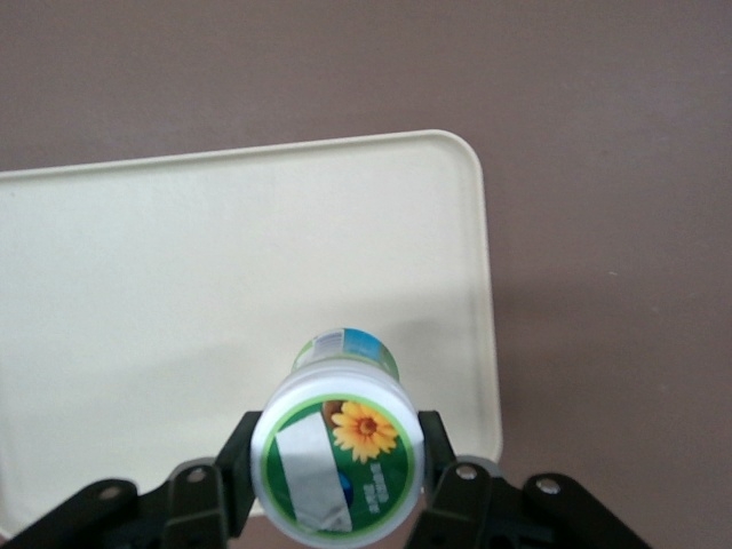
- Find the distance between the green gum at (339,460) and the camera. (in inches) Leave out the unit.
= 5.2
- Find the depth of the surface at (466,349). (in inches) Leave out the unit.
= 13.3
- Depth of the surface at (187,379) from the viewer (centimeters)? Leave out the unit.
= 32.9
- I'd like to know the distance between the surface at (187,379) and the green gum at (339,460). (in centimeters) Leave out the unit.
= 23.5
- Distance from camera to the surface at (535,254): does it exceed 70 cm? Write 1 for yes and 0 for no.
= 0
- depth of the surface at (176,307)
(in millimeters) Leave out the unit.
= 323
